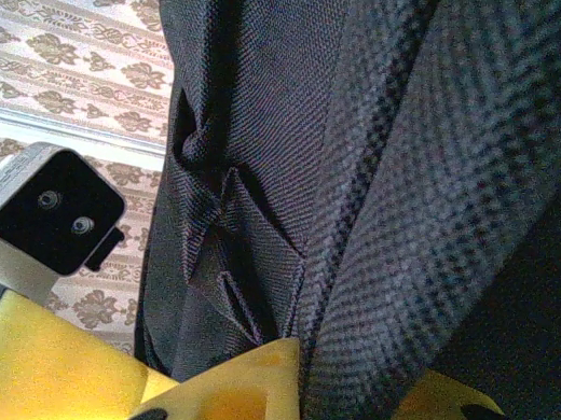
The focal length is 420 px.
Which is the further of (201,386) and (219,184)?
(219,184)

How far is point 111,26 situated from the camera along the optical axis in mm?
617

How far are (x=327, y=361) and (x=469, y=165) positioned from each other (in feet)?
0.114

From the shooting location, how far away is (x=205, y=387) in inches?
2.80

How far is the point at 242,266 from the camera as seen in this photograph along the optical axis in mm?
128

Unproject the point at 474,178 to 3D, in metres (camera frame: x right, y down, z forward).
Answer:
(0.021, -0.003, 0.044)

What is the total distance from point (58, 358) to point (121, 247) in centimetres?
76.8

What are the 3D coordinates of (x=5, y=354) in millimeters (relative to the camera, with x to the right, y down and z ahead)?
(-60, 32, 97)

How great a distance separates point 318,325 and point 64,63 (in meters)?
0.761

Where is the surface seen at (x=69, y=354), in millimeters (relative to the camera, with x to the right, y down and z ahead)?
(-51, 35, 105)

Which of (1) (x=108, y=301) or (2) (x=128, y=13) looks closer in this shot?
(2) (x=128, y=13)

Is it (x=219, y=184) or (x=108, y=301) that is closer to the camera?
(x=219, y=184)

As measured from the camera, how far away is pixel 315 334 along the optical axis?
0.067m

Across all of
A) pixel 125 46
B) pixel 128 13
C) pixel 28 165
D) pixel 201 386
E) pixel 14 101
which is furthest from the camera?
pixel 14 101

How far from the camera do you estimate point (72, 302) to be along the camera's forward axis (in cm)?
76.3

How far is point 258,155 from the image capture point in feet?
0.399

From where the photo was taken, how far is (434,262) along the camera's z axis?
49 millimetres

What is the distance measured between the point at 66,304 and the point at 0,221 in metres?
0.674

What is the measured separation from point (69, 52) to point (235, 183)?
2.190ft

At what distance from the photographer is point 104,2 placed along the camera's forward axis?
1.904 ft

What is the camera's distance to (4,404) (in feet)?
0.304

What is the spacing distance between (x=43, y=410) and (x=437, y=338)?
0.089 m

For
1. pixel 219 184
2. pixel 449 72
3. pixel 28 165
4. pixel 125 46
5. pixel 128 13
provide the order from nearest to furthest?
pixel 449 72 < pixel 219 184 < pixel 28 165 < pixel 128 13 < pixel 125 46
